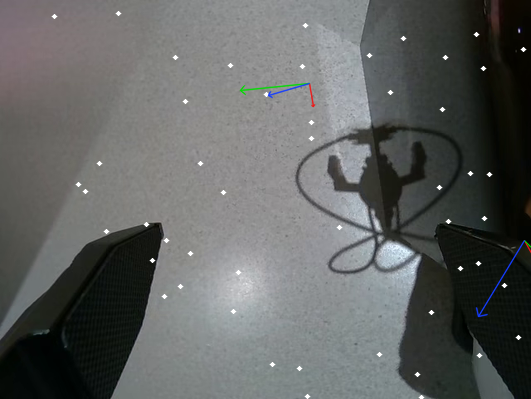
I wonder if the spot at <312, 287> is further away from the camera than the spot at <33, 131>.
No

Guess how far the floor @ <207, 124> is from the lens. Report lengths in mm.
582

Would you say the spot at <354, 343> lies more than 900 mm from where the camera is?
No

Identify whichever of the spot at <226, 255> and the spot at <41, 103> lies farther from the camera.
spot at <41, 103>

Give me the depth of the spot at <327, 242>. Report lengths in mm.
519

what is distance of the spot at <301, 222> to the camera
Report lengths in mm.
533

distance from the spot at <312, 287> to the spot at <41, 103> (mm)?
736

